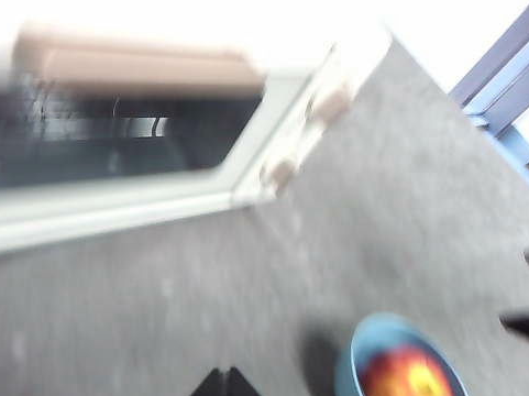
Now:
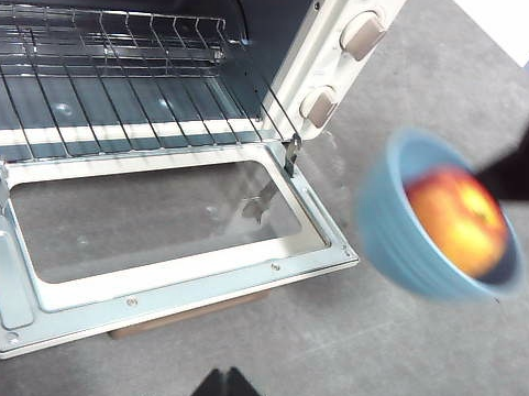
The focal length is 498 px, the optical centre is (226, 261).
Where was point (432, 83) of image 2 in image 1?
[378, 123]
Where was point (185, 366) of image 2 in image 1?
out of view
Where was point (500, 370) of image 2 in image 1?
out of view
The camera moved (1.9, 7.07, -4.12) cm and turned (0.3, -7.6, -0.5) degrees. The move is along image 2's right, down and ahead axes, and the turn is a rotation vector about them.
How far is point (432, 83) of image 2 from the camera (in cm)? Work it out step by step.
Same point in image 1: (378, 123)
Lens distortion: small
Corrected for the turn = (378, 123) rotated by (-0.3, 7.6, 0.5) degrees = (455, 120)
Disparity in y = 120 - 83 = 37 px
Pixels from centre = 120 - 261 = -141 px
Depth = (focal length * move down - pixels from centre * move ahead) / disparity = (498 * 7.07 - (-141) * (-4.12)) / 37 = (3520.86 - 580.92) / 37 = 2939.94 / 37 = 79.5 cm
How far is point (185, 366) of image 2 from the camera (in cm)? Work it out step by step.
Same point in image 1: out of view, so can't triangulate
Estimated depth ≈ 36.9 cm
